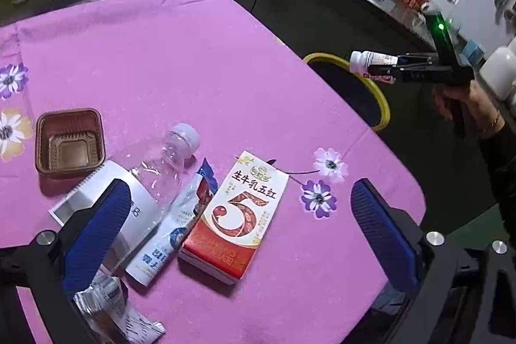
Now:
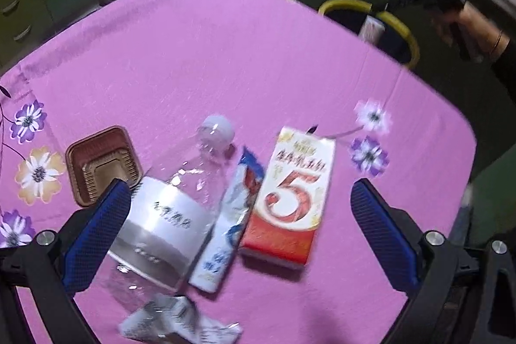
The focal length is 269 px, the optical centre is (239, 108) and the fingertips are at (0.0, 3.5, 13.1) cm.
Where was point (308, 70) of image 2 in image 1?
[279, 108]
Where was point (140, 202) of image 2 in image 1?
[97, 180]
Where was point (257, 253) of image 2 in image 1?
[195, 259]
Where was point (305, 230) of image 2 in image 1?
[245, 247]
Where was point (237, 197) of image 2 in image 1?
[187, 202]
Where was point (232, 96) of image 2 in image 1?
[204, 112]
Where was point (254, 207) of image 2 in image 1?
[202, 215]
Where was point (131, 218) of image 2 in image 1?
[85, 191]
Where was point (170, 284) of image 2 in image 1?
[107, 265]
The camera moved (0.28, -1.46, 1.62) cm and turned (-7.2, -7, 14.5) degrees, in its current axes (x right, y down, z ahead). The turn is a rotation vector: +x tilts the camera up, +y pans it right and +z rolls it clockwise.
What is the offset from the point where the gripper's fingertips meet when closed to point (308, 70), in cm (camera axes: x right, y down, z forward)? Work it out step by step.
Same point in image 1: (279, 108)
Lens distortion: too large to triangulate
Depth ≈ 33.4 cm
Right of the camera ≈ 8.8 cm
Down from the camera ≈ -4.8 cm
From the fingertips = (right, down, depth) − fingertips = (8.8, -4.8, 33.4) − (0.0, 3.5, 13.1) = (8.8, -8.3, 20.3) cm
If I closed now, would that point be between the fingertips? no
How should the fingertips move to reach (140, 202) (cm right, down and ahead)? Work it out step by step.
Same point in image 1: (97, 180)
Lens distortion: too large to triangulate
Depth ≈ 17.3 cm
Right of the camera ≈ -7.0 cm
Down from the camera ≈ 6.7 cm
From the fingertips = (right, down, depth) − fingertips = (-7.0, 6.7, 17.3) − (0.0, 3.5, 13.1) = (-7.0, 3.2, 4.2) cm
If I closed now, would that point be between the fingertips? no
